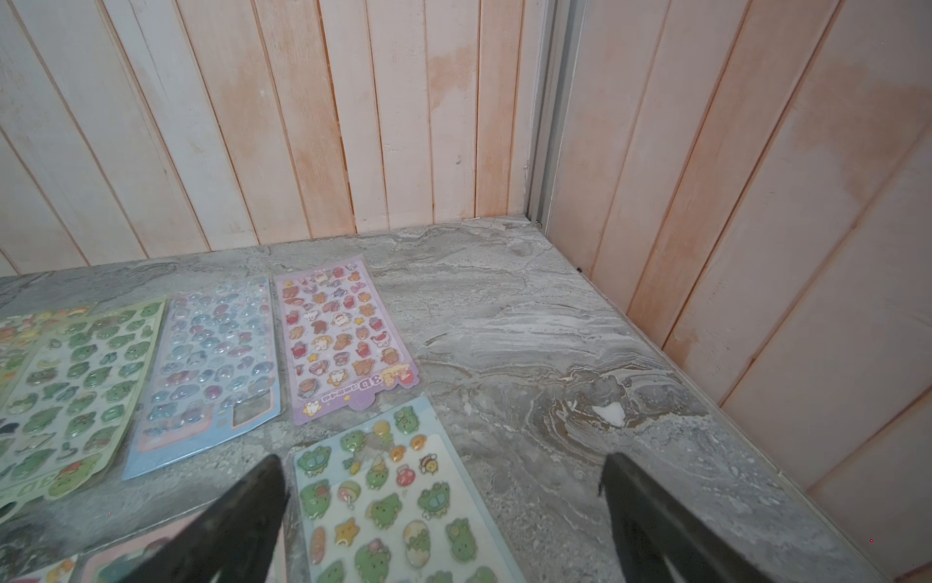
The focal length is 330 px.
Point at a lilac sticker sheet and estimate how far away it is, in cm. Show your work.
Pixel: (347, 353)
Edge pixels: (285, 351), (392, 324)
Span in the image = √((392 - 285)² + (351 - 324)²) = 110 px
True span ≈ 9.7 cm
Distance from the camera = focal length × true span / span in the image = 330 × 9.7 / 110 = 29.1 cm
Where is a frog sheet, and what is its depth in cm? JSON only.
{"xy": [396, 521], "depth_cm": 18.6}
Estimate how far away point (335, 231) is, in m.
0.465
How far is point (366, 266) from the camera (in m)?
0.399
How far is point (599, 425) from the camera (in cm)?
23.1
